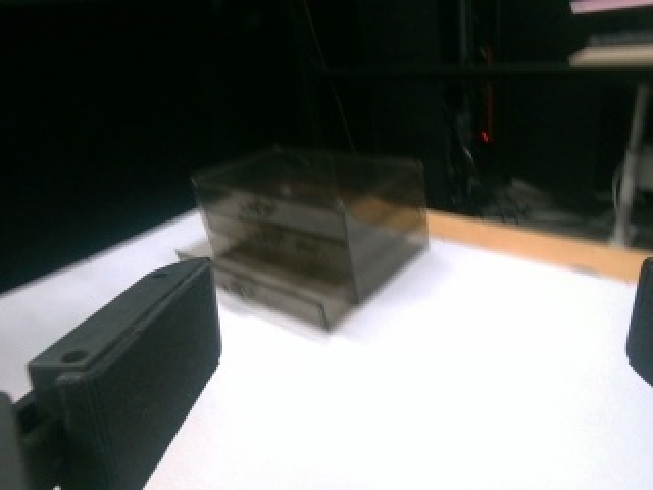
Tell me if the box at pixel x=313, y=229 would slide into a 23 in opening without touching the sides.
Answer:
yes
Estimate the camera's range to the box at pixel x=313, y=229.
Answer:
Approximately 16.5 in.
